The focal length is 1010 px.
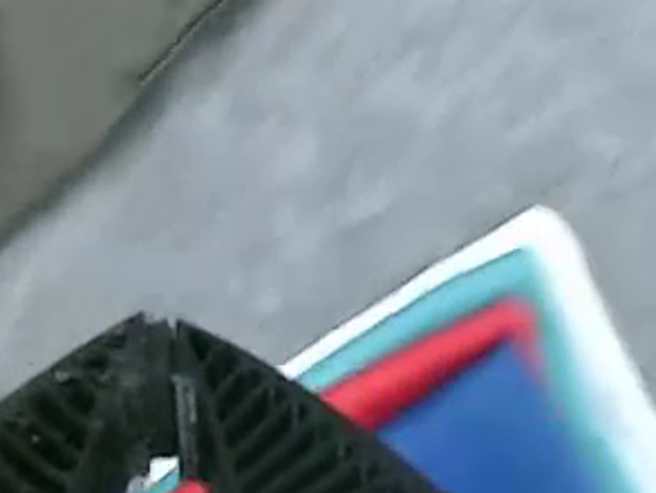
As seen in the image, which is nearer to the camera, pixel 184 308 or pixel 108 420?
pixel 108 420

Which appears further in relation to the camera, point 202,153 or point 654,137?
point 654,137

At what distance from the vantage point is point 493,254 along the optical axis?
1.003 feet

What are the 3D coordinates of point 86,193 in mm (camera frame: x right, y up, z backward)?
(-65, 14, -267)

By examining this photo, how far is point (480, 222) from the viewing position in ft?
1.012

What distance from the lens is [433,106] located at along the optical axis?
0.294 metres

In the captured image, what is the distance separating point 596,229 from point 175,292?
132 mm

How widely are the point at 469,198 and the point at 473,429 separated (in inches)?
2.68

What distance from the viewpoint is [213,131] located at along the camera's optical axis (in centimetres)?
27.4

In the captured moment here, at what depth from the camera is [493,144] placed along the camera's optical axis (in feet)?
0.996

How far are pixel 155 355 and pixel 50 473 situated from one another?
1.07 inches

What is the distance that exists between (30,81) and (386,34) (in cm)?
9.8

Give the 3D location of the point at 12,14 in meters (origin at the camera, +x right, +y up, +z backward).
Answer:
(-0.079, 0.058, -0.249)

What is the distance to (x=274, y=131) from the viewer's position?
28.0 centimetres

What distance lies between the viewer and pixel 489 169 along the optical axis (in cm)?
30.5

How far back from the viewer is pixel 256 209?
28.4cm

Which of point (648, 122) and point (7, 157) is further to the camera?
point (648, 122)

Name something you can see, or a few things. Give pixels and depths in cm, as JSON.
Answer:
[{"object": "teal shirt", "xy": [448, 296], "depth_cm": 29.5}]
